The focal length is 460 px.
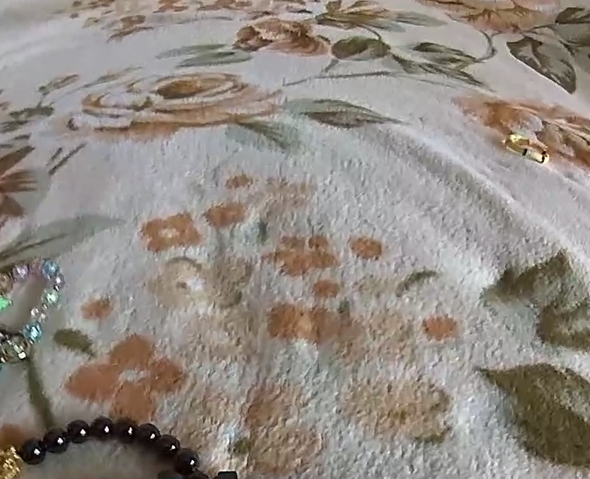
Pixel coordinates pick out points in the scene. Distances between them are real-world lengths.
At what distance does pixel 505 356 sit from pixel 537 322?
0.087 feet

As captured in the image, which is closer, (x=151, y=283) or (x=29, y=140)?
(x=151, y=283)

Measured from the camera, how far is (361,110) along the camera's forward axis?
29.1 centimetres

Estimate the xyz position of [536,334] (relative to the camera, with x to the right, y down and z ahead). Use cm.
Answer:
(9.2, 2.8, 15.5)

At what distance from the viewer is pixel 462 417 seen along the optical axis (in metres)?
0.128

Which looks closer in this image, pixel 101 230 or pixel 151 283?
pixel 151 283

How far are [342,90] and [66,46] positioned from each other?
0.317 metres

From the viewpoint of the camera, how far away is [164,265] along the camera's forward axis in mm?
183

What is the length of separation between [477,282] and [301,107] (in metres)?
0.167

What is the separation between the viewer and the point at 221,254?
18.7 cm

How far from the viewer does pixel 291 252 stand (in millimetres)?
186

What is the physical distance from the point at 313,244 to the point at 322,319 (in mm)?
40

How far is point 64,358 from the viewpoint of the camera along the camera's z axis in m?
0.146

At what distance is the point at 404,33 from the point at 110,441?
44.8 centimetres

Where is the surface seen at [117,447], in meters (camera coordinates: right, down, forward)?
(-0.051, 0.060, 0.117)

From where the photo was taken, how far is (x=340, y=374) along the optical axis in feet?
0.458

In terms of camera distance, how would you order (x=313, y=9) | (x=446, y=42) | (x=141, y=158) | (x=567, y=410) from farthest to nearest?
(x=313, y=9), (x=446, y=42), (x=141, y=158), (x=567, y=410)

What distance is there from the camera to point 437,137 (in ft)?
0.876

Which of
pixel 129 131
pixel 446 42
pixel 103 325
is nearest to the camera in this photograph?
pixel 103 325

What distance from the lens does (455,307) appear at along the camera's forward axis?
6.42 inches

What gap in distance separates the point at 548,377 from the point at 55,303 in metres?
0.190

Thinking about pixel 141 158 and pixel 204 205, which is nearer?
pixel 204 205

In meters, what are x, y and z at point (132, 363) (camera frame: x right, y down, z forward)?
(-0.055, 0.041, 0.145)
